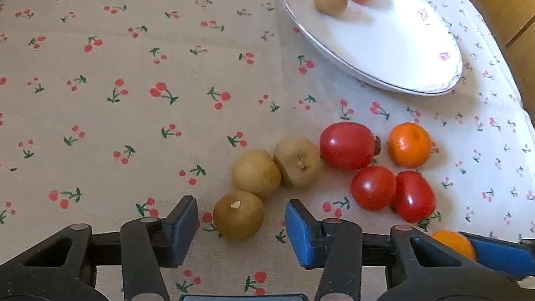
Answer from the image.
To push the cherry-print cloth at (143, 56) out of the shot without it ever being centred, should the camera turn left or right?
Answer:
Right
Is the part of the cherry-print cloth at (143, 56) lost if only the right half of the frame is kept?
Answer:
Yes
